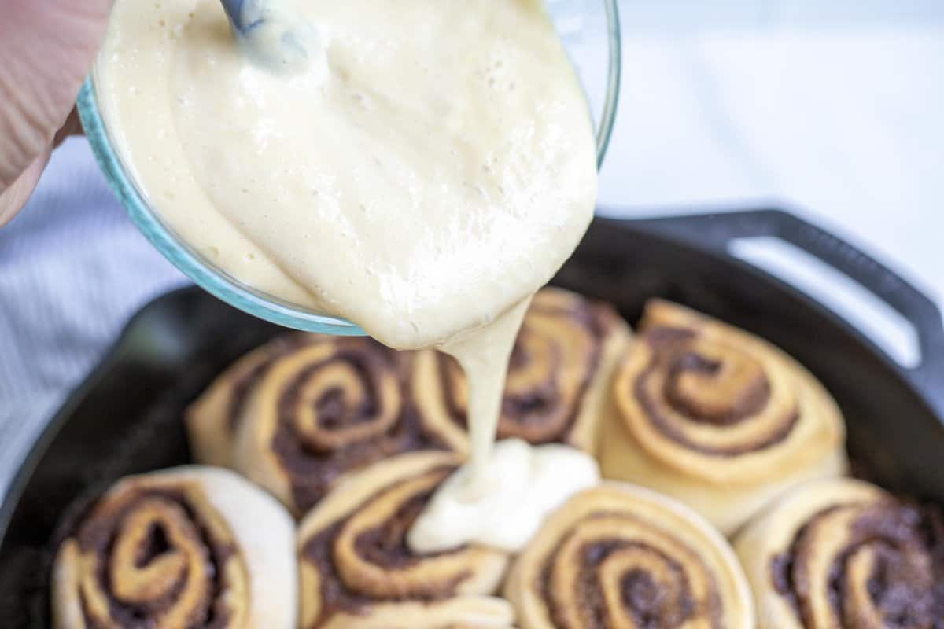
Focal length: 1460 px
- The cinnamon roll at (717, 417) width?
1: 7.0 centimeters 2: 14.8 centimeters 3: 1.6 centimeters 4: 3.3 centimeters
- 1
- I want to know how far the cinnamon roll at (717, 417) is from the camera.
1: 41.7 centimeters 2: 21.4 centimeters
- 1
